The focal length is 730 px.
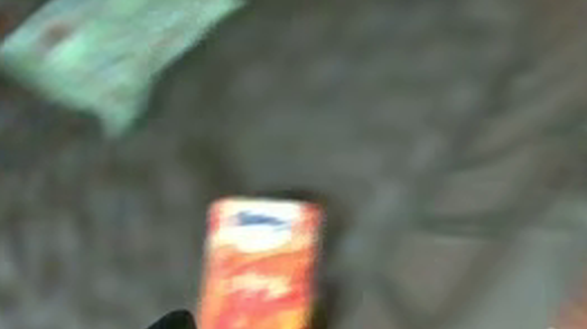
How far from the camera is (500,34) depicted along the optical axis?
0.402 m

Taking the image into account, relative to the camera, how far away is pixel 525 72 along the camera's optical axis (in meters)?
0.380

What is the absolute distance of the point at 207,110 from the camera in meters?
0.422

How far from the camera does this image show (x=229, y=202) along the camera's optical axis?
38.7cm

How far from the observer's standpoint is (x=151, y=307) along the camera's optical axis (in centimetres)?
41.2

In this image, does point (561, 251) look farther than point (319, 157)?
No

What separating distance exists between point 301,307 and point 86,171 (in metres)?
0.143

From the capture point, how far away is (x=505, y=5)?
0.400 meters

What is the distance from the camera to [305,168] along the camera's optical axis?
16.15 inches

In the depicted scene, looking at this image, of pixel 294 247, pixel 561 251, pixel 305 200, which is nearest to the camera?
pixel 561 251

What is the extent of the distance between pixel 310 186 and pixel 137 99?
0.103 m

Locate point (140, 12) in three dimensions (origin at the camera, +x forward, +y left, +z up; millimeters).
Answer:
(402, 79, 82)

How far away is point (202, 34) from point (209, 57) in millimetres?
14

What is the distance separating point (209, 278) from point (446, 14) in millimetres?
193

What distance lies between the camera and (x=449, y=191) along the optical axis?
396mm

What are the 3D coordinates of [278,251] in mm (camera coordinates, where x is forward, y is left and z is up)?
(381, 5, -43)

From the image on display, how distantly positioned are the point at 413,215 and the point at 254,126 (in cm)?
10.2

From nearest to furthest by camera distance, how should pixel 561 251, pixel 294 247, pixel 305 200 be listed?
pixel 561 251
pixel 294 247
pixel 305 200

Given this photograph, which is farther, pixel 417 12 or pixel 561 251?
pixel 417 12

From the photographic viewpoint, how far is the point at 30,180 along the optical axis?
43.1cm

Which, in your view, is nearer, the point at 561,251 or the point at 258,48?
the point at 561,251

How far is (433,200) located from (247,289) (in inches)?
4.23

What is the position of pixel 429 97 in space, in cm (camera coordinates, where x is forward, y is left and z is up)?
(40.5, -7.7, 3.8)
